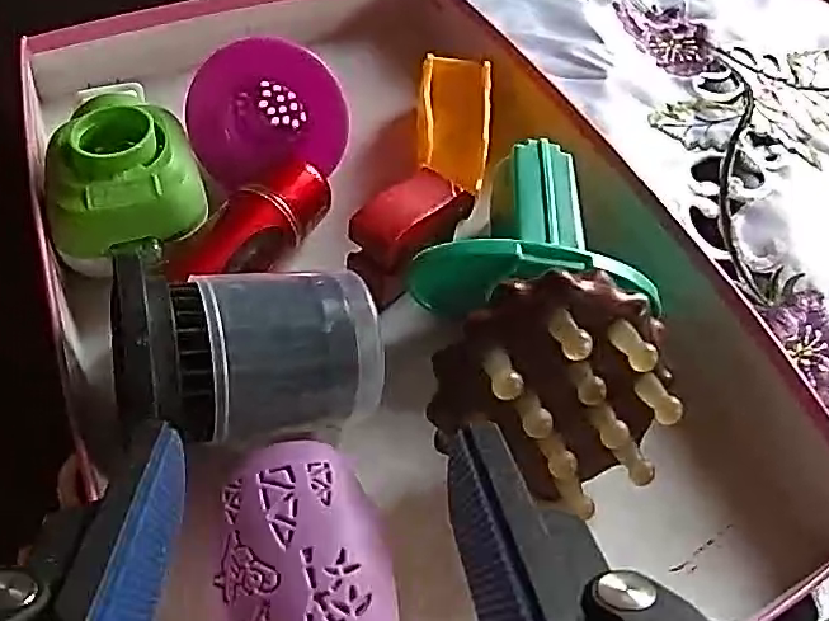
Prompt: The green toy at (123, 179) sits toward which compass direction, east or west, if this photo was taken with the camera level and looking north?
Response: west

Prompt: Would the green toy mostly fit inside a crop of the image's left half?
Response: yes

